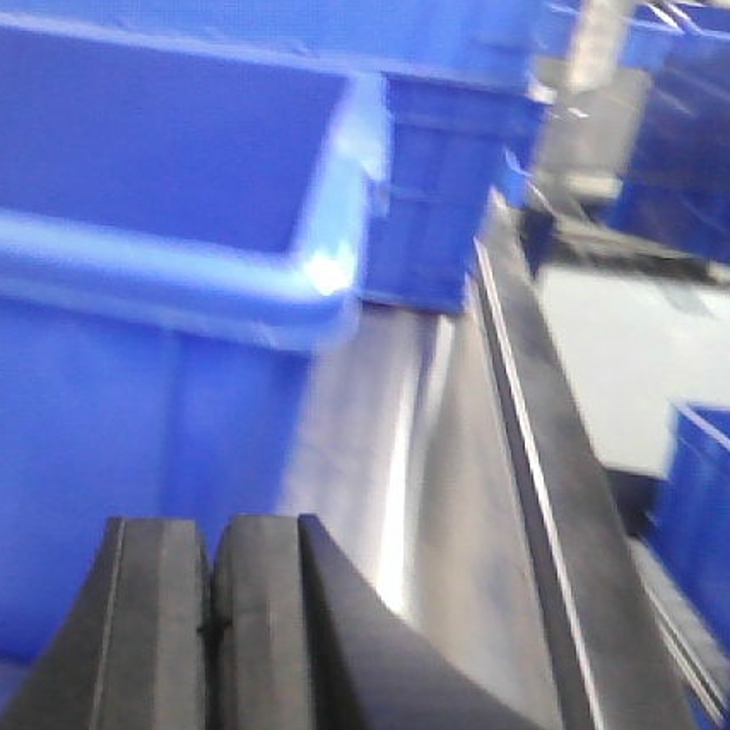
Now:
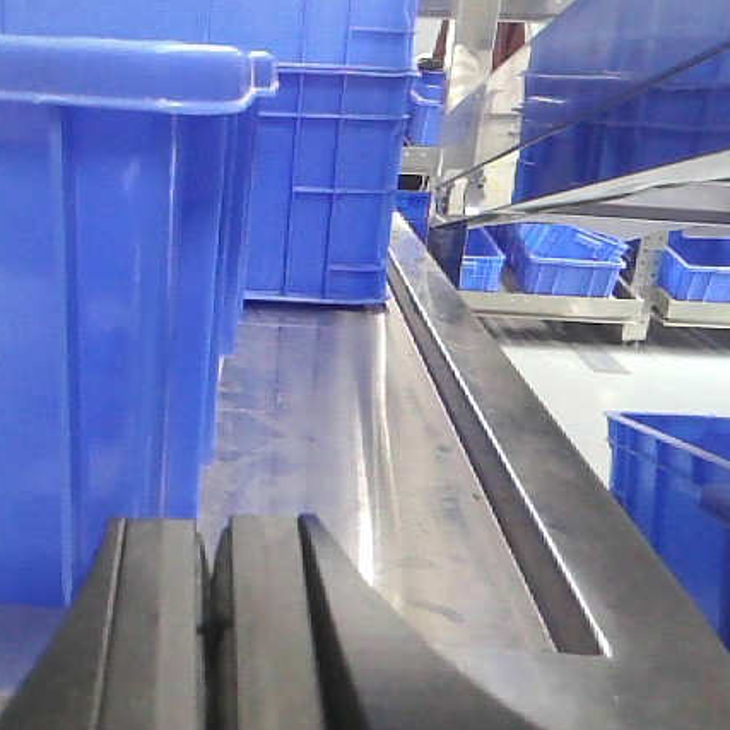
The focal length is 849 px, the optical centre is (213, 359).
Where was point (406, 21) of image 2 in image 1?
[529, 35]
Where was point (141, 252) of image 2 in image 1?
[233, 418]
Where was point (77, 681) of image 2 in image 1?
on the gripper
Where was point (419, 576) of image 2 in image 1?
hidden
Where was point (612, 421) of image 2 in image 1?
[677, 411]
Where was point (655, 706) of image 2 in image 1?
out of view
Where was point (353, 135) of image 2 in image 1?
[456, 147]
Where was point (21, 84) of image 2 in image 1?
[141, 294]
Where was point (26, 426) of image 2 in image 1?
hidden
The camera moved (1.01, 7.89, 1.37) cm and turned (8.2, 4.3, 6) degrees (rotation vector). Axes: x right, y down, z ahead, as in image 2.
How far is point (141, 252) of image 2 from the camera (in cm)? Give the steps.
Same point in image 1: (233, 418)
Lens distortion: small
Without the rotation = (233, 418) rotated by (-8.2, -4.3, -6) degrees = (182, 543)
Shift in y = 543 − 252 = 291 px
Pixels from centre = 543 − 359 = 184 px
Depth = (focal length × move down − pixels from centre × move ahead) / shift = (849 × 7.89 − 184 × 1.37) / 291 = (6698.61 − 252.08) / 291 = 6446.53 / 291 = 22.2 cm
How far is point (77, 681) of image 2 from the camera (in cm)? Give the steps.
Same point in image 1: it moves with the camera, so can't triangulate
Depth by eye ≈ 7.9 cm
